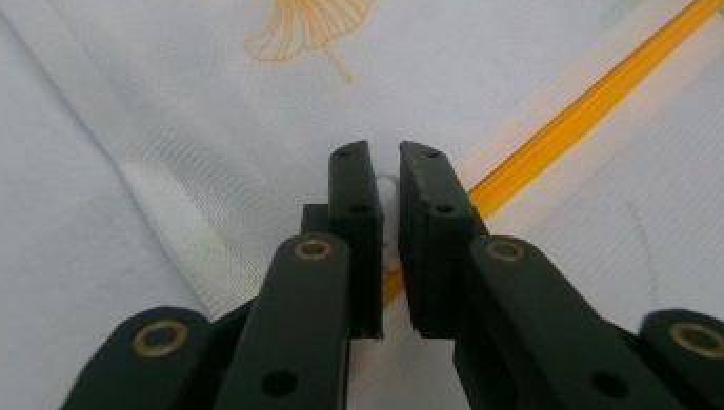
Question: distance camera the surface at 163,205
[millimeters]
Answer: approx. 106 mm

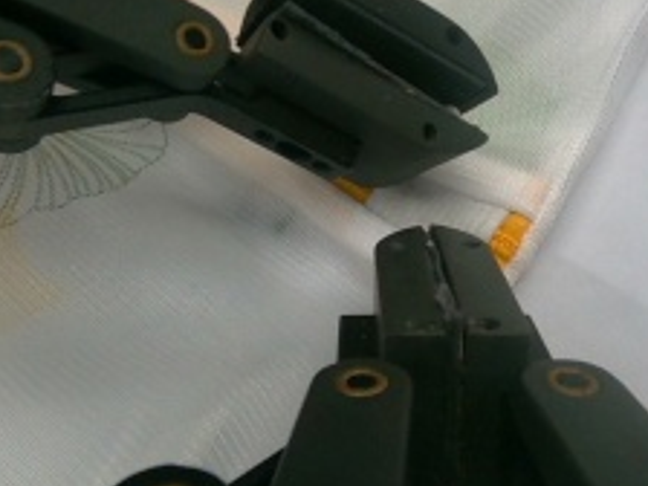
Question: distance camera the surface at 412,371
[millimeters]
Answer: approx. 69 mm

